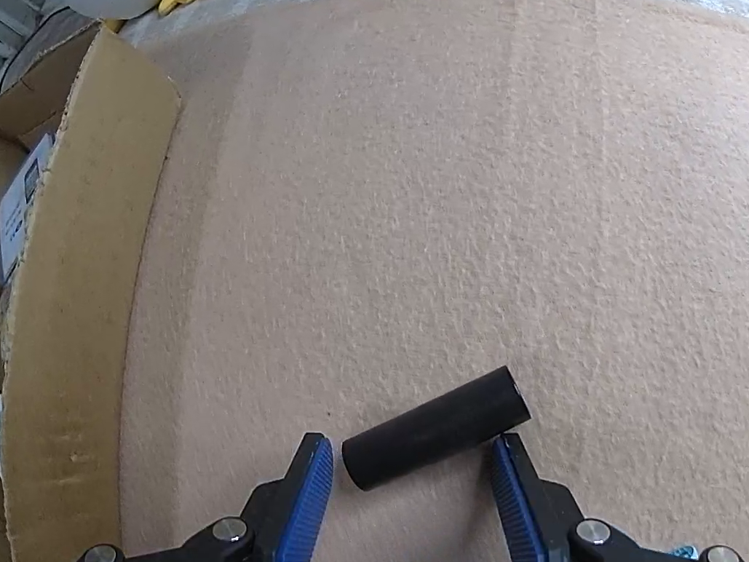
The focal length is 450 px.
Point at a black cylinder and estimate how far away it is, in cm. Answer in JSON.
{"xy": [486, 408], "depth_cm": 11.8}
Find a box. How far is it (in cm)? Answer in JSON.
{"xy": [89, 200], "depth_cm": 13.3}
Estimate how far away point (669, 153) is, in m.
0.126
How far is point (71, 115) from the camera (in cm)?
11.4
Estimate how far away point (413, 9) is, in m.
0.159
